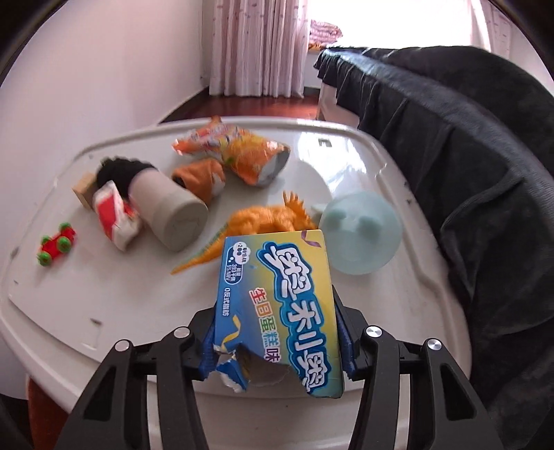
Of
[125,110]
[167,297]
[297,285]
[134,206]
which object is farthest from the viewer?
[125,110]

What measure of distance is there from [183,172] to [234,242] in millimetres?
113

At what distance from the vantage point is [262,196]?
0.217 meters

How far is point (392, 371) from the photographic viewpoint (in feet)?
0.174

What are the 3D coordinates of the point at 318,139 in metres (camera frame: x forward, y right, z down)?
(0.299, 0.061, -0.157)

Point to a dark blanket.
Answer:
[467,138]

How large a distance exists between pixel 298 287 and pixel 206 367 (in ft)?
0.180

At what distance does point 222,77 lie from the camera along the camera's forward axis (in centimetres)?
136.5

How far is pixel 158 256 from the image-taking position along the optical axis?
0.166 metres

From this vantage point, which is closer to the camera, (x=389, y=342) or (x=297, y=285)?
(x=389, y=342)

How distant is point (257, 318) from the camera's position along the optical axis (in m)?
0.091

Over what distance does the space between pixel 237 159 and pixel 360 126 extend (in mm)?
332

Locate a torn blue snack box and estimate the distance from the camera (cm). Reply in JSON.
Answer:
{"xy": [280, 304], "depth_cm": 9.4}

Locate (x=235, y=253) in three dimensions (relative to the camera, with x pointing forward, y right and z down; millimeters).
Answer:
(114, -23, 7)

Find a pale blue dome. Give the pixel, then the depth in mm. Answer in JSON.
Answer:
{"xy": [360, 239], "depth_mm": 141}

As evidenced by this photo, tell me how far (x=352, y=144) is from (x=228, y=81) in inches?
66.64

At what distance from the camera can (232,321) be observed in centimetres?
9.0

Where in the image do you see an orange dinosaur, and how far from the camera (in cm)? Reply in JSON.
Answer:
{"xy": [266, 218], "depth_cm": 15.3}

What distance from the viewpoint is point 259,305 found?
3.74 inches

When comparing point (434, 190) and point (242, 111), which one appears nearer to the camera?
point (434, 190)

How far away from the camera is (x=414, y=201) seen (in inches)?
8.81
